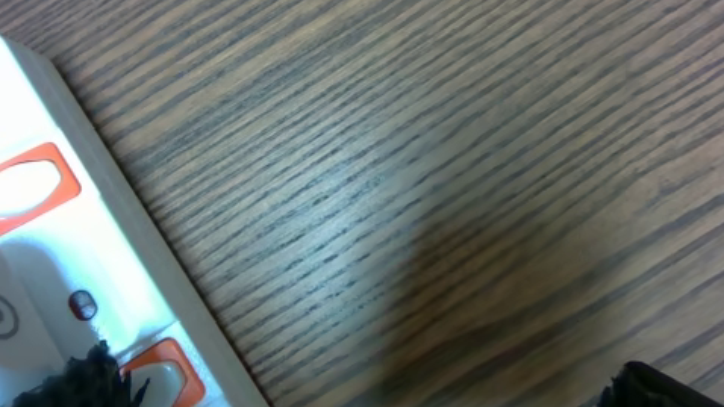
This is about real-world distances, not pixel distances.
- the spot at (165, 347) to the spot at (211, 323) straight line: 18mm
- range to the red switch at (158, 383): 102mm
- the spot at (165, 347) depth (from camera): 104mm
- camera range to the spot at (686, 130): 119mm
- the spot at (203, 389) camera depth: 103mm
- the spot at (211, 323) z distance from camera: 121mm
- the red switch at (158, 383)–the spot at (686, 130) distance: 136mm
- the spot at (645, 245) to the spot at (577, 209) straight line: 18mm
